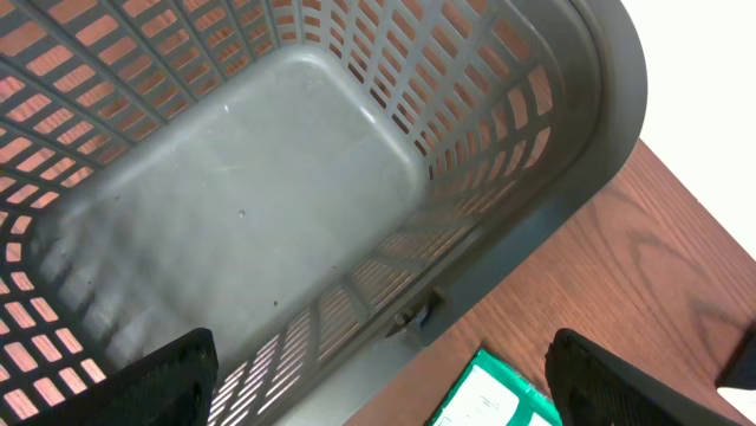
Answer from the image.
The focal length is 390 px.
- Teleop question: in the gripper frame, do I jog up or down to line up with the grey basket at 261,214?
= down
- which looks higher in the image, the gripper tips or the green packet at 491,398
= The gripper tips.
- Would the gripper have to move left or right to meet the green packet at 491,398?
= right
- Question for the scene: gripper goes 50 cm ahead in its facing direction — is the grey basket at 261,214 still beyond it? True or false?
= False.
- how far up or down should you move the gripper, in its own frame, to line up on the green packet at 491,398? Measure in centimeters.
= 28.4 down
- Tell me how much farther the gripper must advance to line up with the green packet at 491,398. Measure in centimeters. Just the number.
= 20.8
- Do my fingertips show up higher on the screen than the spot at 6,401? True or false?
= True.
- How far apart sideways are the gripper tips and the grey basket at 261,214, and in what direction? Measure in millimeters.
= 126 to the left
